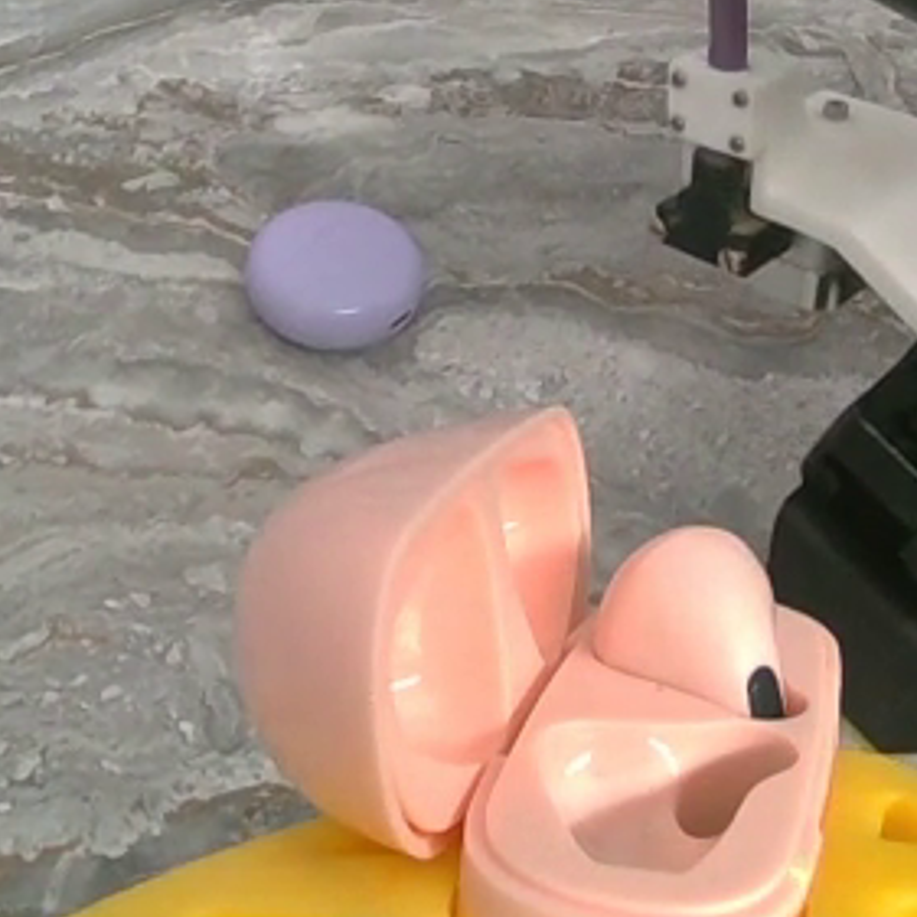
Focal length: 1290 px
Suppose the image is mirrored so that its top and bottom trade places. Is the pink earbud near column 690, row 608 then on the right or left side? Right
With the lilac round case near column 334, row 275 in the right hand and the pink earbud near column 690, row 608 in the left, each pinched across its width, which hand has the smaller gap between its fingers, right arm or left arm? Left arm
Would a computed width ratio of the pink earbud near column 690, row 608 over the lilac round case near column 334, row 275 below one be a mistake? No
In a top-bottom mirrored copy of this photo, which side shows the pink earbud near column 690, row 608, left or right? Right
